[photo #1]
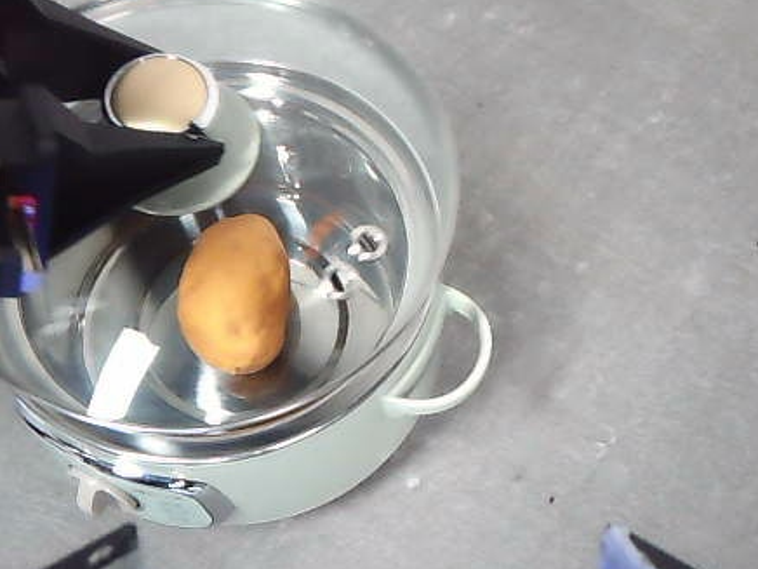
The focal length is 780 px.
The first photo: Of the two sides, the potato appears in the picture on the left.
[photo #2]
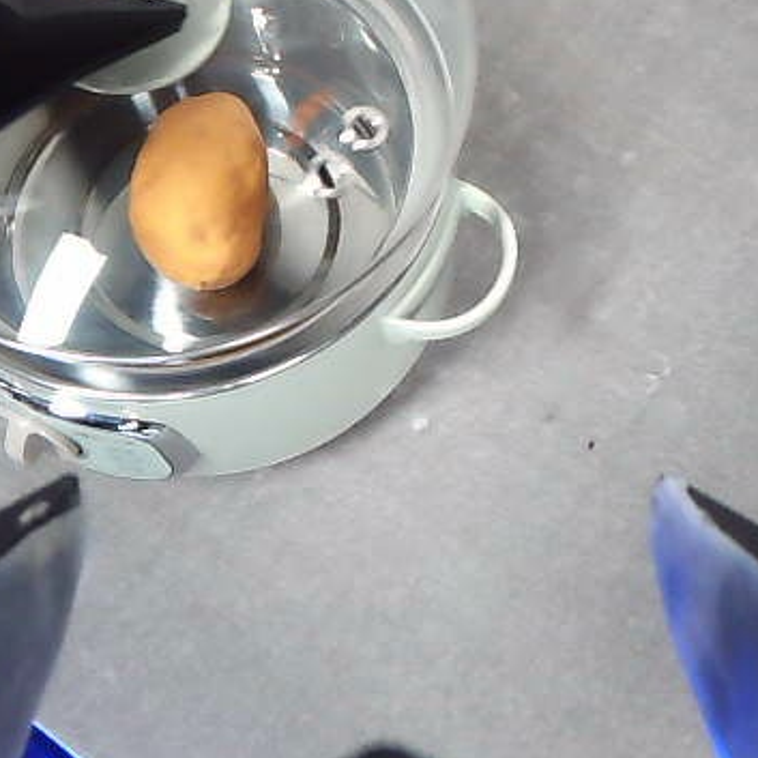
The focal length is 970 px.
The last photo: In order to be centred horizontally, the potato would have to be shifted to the right.
